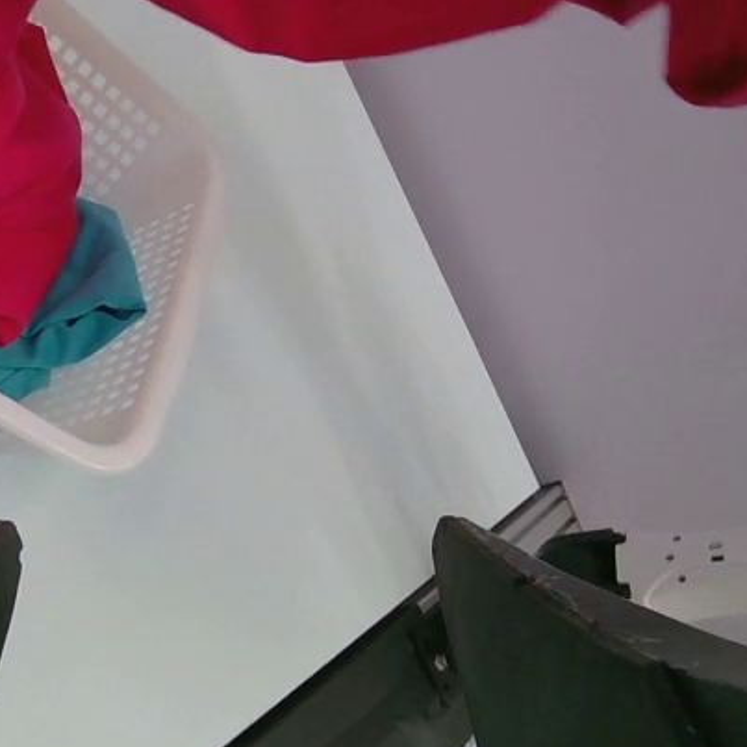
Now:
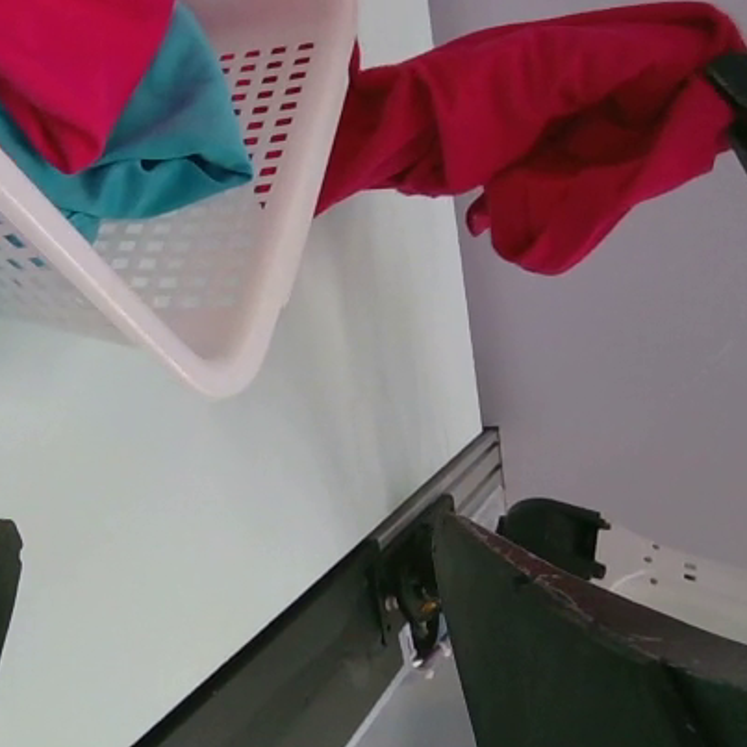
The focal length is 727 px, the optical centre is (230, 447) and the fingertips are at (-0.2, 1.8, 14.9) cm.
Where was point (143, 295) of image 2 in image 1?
[78, 416]
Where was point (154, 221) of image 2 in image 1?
[89, 360]
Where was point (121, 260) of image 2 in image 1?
[68, 394]
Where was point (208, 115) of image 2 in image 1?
[109, 276]
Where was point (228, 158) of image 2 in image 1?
[126, 302]
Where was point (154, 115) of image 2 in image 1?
[73, 287]
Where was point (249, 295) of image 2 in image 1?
[146, 394]
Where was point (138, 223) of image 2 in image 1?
[78, 364]
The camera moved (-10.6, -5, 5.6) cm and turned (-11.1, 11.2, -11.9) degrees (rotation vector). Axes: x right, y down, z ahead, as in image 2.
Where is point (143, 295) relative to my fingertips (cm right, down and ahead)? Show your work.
In image 1: (78, 416)
Lens distortion: small
With the camera's turn undone = (78, 416) rotated by (11.1, -11.2, 11.9) degrees = (-60, 216)
Parallax in x = -60 − 143 = -203 px
Pixels from centre = -60 − 230 = -290 px
Depth = (focal length × move right − pixels from centre × move ahead) ÷ parallax = (727 × (-10.6) − (-290) × 5.6) ÷ (-203) = (-7706.2 − (-1624)) ÷ (-203) = -6082.2 ÷ (-203) = 30.0 cm
Right of the camera = (x − centre x) × depth ÷ focal length = (143 − 230) × 30.0 ÷ 727 = -3.6 cm
Down from the camera = (y − centre y) × depth ÷ focal length = (295 − 447) × 30.0 ÷ 727 = -6.3 cm
From the fingertips = (right, down, depth) − fingertips = (-3.6, -6.3, 30.0) − (-0.2, 1.8, 14.9) = (-3.4, -8.1, 15.1) cm
If I closed now, would that point be between the fingertips? no
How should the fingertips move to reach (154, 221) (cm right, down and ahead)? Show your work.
In image 1: (89, 360)
Lens distortion: small
With the camera's turn undone = (89, 360) rotated by (11.1, -11.2, 11.9) degrees = (-37, 156)
Parallax in x = -37 − 154 = -191 px
Pixels from centre = -37 − 230 = -267 px
Depth = (focal length × move right − pixels from centre × move ahead) ÷ parallax = (727 × (-10.6) − (-267) × 5.6) ÷ (-191) = (-7706.2 − (-1495.2)) ÷ (-191) = -6211 ÷ (-191) = 32.5 cm
Right of the camera = (x − centre x) × depth ÷ focal length = (154 − 230) × 32.5 ÷ 727 = -3.4 cm
Down from the camera = (y − centre y) × depth ÷ focal length = (221 − 447) × 32.5 ÷ 727 = -10.1 cm
From the fingertips = (right, down, depth) − fingertips = (-3.4, -10.1, 32.5) − (-0.2, 1.8, 14.9) = (-3.2, -11.9, 17.6) cm
If I closed now, would that point be between the fingertips? no
